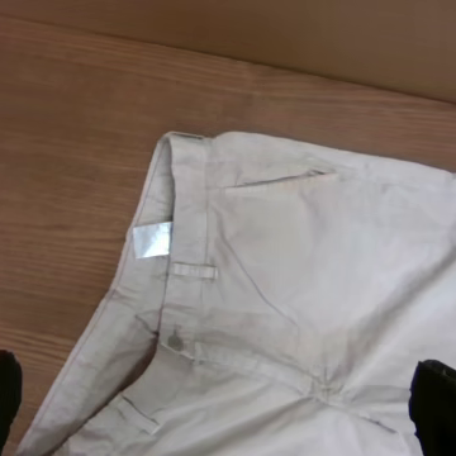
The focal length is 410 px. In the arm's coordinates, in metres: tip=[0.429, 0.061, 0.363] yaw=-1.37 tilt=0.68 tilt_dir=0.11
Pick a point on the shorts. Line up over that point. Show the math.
Shorts: at (356, 265)
Going straight down, the gripper lands at: (193, 333)
Offset right in the picture ≈ 0.188 m
Offset up in the picture ≈ 0.078 m
Picture right, in the arm's axes = (cos(yaw), sin(yaw)) = (cos(-1.37), sin(-1.37)) = (0.199, -0.980)
Picture up, in the arm's axes = (-sin(yaw), cos(yaw)) = (0.980, 0.199)
Move = offset right * picture right + offset up * picture up = 0.188 * (0.199, -0.980) + 0.078 * (0.980, 0.199) = (0.114, -0.169) m
New position = tip + move = (0.429, 0.061) + (0.114, -0.169) = (0.543, -0.108) m
Length of the move = sqrt(0.114^2 + (-0.169)^2) = 0.204 m
Already lined up (within 0.02 m)? 0.204 >= 0.02, so no
